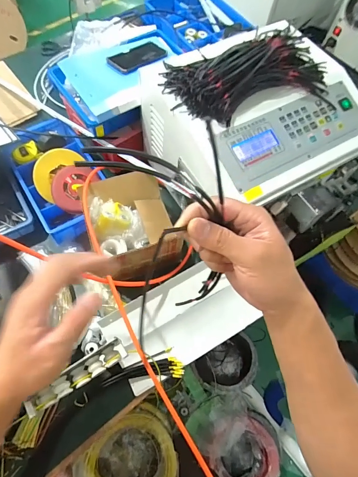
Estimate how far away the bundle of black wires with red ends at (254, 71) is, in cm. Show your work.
Edges: (171, 109), (324, 73)
Actual size parallel to the image plane ~ 32.7 cm
Size in pixels = sqrt((324 - 171)**2 + (109 - 73)**2) = 157 px
Focal length ~ 310 px
Depth = focal length * actual size / size in pixels = 310 * 32.7 / 157 = 64.6 cm
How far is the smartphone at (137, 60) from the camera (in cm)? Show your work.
Edges: (112, 67), (163, 48)
Actual size parallel to the image plane ~ 14.7 cm
Size in pixels = sqrt((163 - 112)**2 + (67 - 48)**2) = 54 px
Depth = focal length * actual size / size in pixels = 310 * 14.7 / 54 = 84.4 cm
